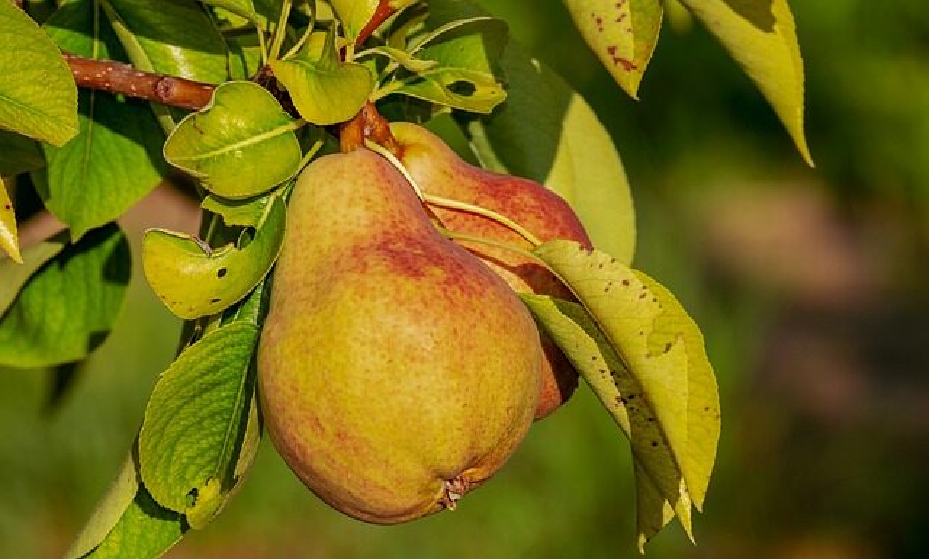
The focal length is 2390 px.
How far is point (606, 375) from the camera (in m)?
0.632
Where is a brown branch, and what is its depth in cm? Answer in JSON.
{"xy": [138, 83], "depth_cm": 65.1}
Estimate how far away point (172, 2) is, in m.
0.691
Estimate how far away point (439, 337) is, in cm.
58.8
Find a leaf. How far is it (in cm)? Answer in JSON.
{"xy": [651, 369], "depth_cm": 61.1}
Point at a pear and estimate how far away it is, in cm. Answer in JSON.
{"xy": [389, 350], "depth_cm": 58.3}
